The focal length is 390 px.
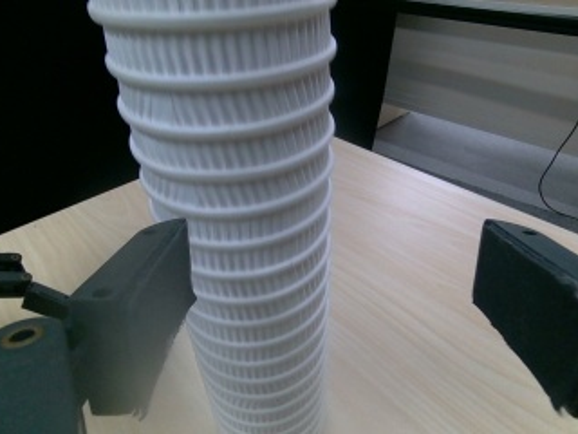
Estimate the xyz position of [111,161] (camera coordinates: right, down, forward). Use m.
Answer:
(-0.534, -0.165, 1.187)

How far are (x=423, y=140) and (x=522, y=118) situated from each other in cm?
56.6

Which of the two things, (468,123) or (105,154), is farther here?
(468,123)

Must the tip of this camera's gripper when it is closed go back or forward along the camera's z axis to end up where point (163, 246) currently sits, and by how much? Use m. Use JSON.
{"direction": "back", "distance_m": 0.028}

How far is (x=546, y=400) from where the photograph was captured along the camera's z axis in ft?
0.934

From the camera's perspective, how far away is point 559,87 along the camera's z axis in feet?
4.253

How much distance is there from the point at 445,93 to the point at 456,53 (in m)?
0.158

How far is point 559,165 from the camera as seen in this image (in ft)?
4.677

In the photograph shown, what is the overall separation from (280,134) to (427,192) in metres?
0.424

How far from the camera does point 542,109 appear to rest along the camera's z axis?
1.361 metres

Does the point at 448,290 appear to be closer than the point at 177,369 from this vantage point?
No

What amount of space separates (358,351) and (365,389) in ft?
0.111

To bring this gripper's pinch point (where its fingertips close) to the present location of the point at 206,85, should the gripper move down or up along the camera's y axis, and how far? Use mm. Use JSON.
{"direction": "up", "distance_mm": 46}

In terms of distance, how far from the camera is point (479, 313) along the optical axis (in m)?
0.351

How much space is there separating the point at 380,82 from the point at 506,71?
466 millimetres

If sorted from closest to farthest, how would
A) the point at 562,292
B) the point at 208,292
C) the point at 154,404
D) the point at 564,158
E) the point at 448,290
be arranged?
the point at 562,292, the point at 208,292, the point at 154,404, the point at 448,290, the point at 564,158

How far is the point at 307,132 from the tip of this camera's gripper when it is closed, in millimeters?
45

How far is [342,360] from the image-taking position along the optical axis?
12.63 inches

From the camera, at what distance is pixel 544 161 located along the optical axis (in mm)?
1546

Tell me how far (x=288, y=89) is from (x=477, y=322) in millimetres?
307

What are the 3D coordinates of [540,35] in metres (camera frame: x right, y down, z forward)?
(0.835, -0.602, 1.273)

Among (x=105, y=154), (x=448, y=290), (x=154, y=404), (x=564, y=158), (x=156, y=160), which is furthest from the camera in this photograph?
(x=564, y=158)

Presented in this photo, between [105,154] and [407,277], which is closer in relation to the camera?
[407,277]

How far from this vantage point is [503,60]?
54.59 inches

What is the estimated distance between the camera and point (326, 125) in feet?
0.481

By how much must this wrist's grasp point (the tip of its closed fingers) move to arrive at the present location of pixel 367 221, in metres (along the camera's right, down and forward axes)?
(0.083, -0.001, 0.358)

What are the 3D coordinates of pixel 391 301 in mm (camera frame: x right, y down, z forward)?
(96, 80, 369)
